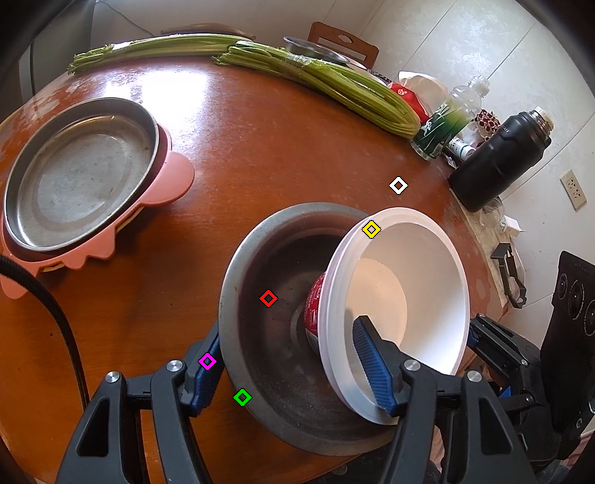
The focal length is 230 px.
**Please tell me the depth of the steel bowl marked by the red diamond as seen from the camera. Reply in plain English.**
Depth: 0.133 m.

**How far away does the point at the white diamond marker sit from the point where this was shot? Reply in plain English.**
0.274 m, roughly.

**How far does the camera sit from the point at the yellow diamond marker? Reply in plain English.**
0.095 m, roughly.

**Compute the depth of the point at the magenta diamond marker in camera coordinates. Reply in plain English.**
The camera is 0.079 m from the point at the magenta diamond marker.

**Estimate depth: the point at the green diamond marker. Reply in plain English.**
Depth: 0.077 m.

